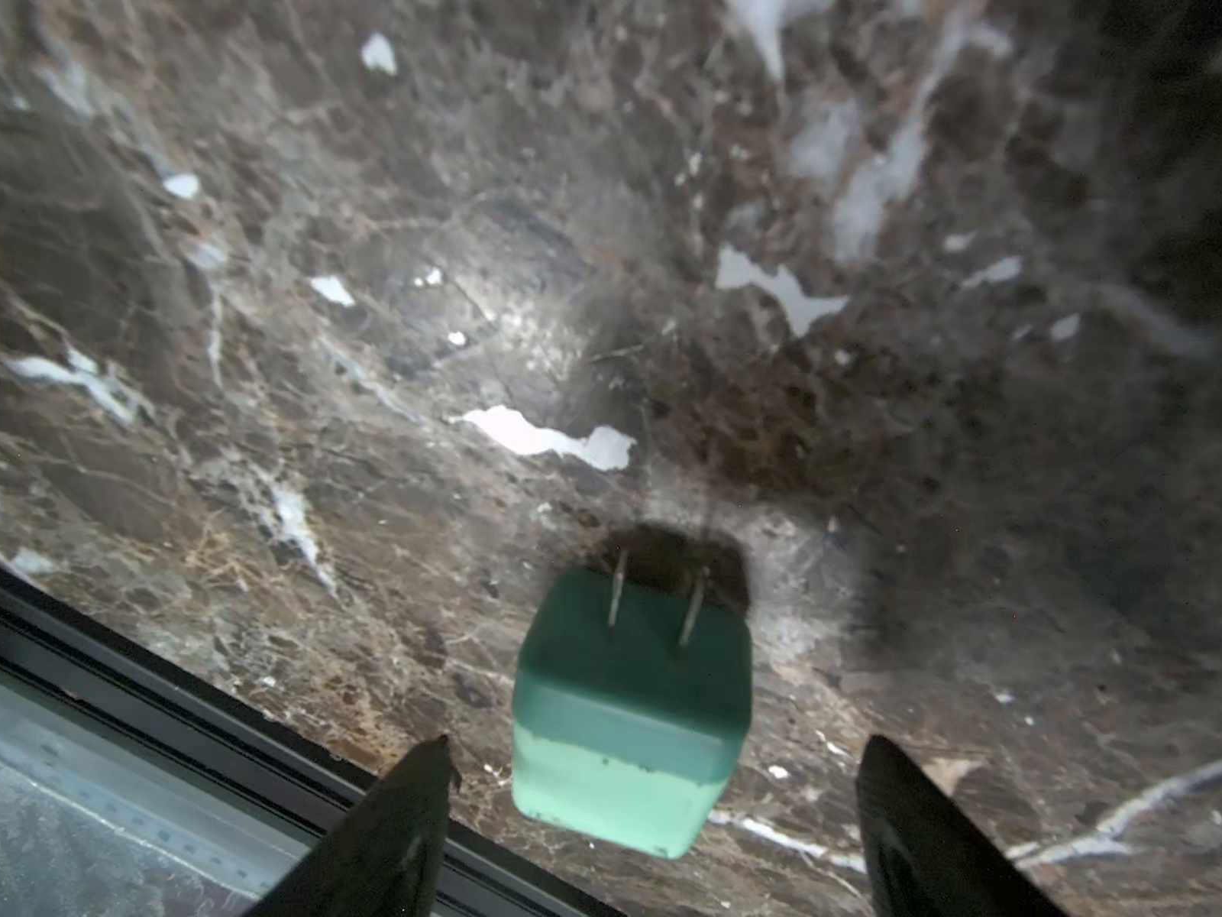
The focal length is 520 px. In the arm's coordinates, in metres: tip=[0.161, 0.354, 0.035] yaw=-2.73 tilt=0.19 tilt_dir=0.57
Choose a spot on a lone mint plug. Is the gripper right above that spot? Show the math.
Lone mint plug: at (632, 682)
Where the gripper would land: (647, 759)
Error right in the picture ≈ -0.003 m
Error up in the picture ≈ 0.019 m
Picture right, in the arm's axes = (cos(yaw), sin(yaw)) = (cos(-2.73), sin(-2.73)) = (-0.916, -0.400)
Picture up, in the arm's axes = (-sin(yaw), cos(yaw)) = (0.400, -0.916)
Move = error right × picture right + error up × picture up = -0.003 × (-0.916, -0.400) + 0.019 × (0.400, -0.916) = (0.010, -0.016) m
New position = tip + move = (0.161, 0.354) + (0.010, -0.016) = (0.171, 0.338) m
Distance to move = √(0.010² + (-0.016)²) = 0.019 m
Lined up (within 0.02 m)? 0.019 < 0.02, so yes
